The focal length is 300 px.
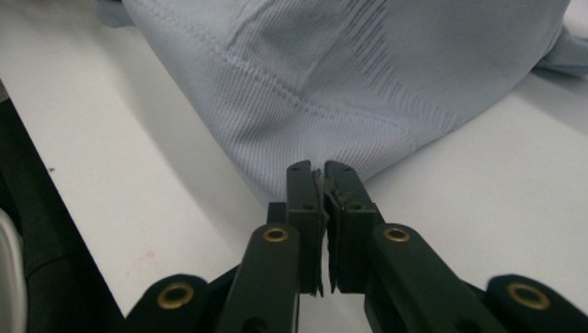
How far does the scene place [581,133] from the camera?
0.15m

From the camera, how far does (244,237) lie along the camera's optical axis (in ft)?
0.42

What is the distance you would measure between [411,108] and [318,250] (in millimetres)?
90

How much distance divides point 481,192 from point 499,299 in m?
0.10

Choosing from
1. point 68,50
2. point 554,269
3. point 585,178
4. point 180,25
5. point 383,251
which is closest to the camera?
point 383,251

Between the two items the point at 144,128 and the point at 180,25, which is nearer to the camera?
the point at 180,25

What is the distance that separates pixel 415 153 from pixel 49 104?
0.20 m

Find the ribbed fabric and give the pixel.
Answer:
(361, 68)

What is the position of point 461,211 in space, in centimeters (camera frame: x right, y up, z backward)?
(7.5, -2.0, -13.4)

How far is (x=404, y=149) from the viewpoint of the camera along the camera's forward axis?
0.13m

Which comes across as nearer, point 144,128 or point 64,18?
point 144,128

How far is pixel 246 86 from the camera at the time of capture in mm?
93

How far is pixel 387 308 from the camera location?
64 mm

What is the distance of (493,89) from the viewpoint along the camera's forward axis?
0.526 feet

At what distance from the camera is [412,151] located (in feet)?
0.46

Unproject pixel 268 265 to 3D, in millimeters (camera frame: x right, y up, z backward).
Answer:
(-5, -19, -59)

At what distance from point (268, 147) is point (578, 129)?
16.6 cm

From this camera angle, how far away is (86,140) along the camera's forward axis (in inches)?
6.26
